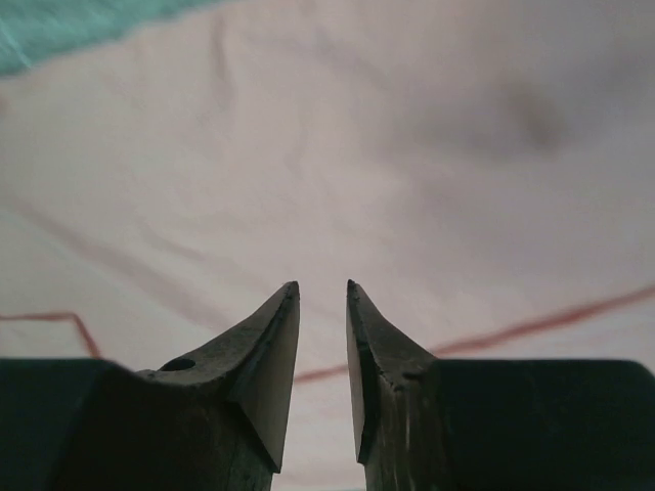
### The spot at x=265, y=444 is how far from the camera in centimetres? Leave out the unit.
8.9

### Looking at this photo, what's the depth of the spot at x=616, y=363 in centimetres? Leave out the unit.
3.4

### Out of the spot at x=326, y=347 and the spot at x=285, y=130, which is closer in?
spot at x=285, y=130

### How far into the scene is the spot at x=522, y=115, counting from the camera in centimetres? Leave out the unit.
19.9

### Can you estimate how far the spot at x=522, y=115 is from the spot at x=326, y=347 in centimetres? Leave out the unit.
17.9

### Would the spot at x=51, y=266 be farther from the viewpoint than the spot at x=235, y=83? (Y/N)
Y.

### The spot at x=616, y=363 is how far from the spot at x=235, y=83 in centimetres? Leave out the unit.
21.3

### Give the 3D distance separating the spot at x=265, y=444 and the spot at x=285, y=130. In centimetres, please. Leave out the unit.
16.5

